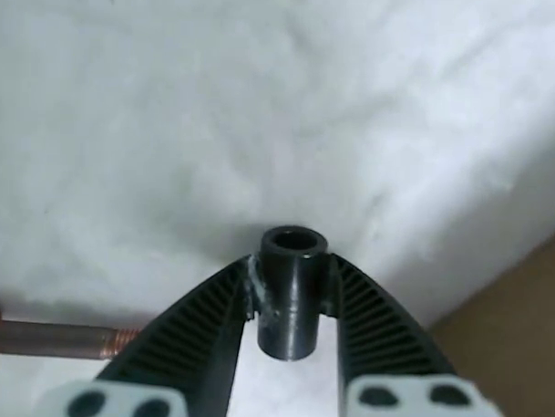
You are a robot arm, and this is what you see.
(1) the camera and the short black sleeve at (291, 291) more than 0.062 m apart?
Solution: yes
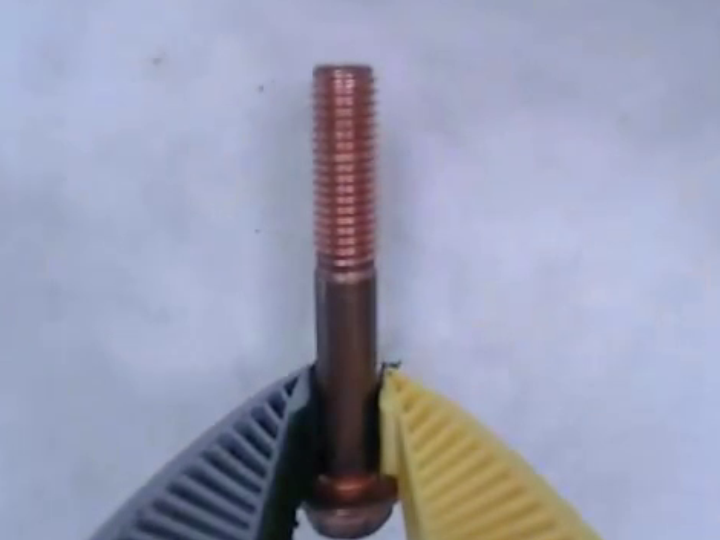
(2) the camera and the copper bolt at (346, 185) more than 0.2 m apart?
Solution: no
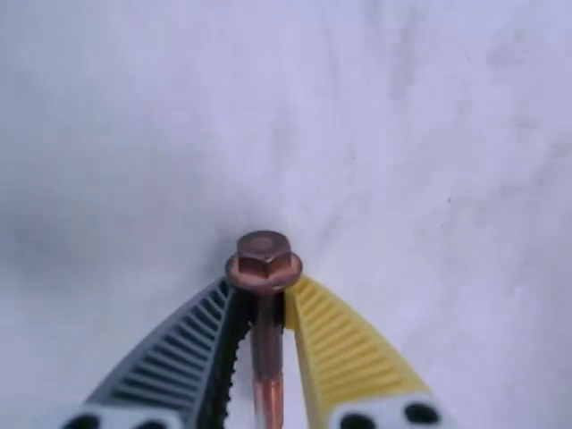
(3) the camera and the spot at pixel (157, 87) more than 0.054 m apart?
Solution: yes
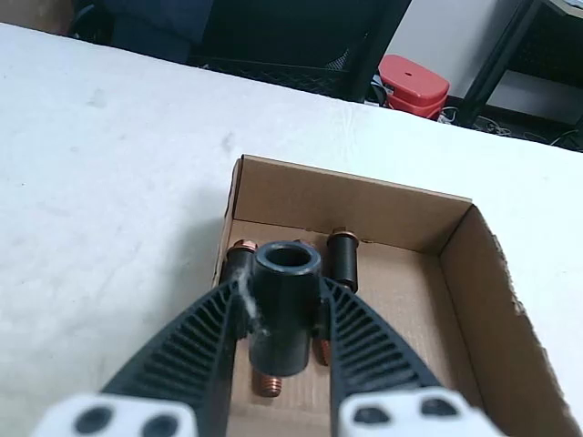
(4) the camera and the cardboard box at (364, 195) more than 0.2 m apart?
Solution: yes
